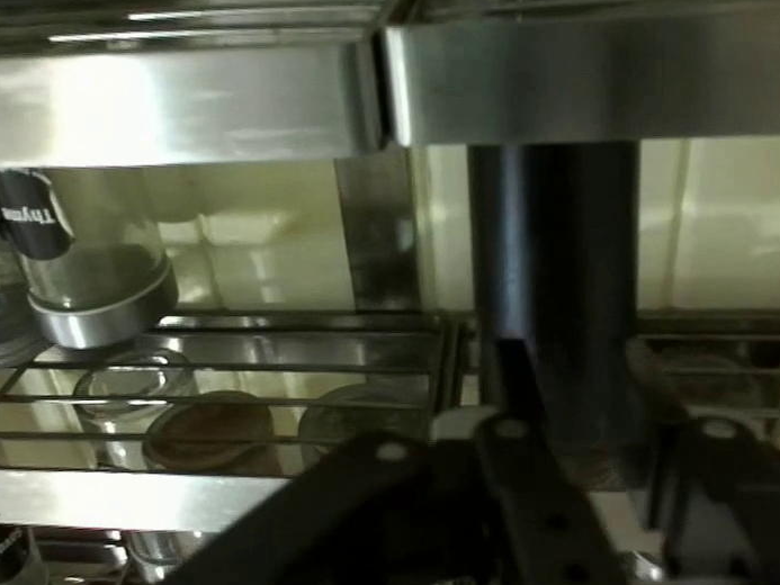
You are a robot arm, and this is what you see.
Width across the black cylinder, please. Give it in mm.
38
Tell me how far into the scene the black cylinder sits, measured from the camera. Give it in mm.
179
